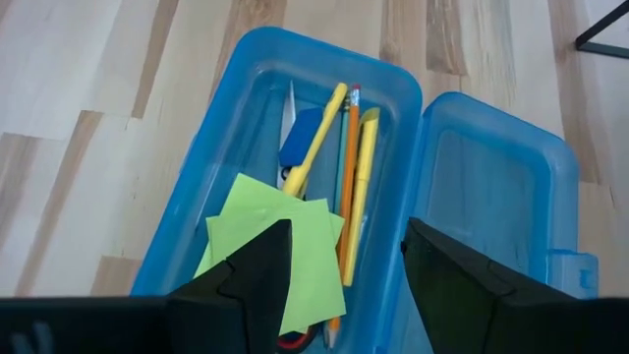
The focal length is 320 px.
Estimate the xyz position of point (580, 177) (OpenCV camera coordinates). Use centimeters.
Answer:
(22.8, -0.1, 27.6)

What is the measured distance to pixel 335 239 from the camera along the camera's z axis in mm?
209

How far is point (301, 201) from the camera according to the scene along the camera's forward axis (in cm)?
20.3

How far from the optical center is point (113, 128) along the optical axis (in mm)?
232

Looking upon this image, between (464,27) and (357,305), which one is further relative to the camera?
(464,27)

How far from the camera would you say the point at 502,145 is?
0.871ft

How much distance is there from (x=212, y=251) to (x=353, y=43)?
211 millimetres

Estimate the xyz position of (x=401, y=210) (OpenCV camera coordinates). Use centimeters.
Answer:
(5.4, 2.1, 20.8)

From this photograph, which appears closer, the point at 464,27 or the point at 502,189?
the point at 502,189

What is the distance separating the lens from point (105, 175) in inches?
8.73

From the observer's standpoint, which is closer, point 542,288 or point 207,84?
point 542,288

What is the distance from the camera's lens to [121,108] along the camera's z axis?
237 millimetres

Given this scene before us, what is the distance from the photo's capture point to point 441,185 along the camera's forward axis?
0.823ft

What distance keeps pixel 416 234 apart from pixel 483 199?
0.19m

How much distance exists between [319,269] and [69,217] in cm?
17.0

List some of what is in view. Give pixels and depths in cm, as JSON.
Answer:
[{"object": "blue eraser", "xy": [300, 139], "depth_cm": 23.5}]

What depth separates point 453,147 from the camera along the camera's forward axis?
0.851 feet

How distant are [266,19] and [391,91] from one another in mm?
127
